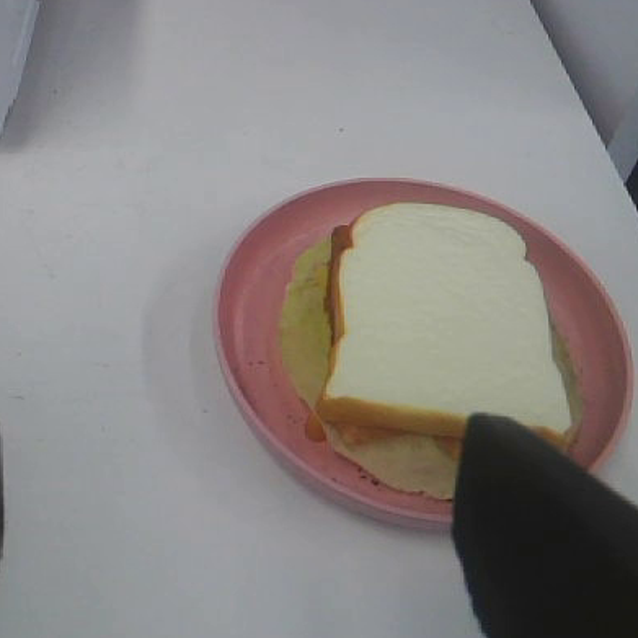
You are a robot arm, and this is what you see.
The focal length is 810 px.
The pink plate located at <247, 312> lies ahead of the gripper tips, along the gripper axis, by 29.4cm.
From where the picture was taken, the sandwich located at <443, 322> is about 38.2cm away.
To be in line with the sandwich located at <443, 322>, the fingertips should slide 10.5cm to the right.
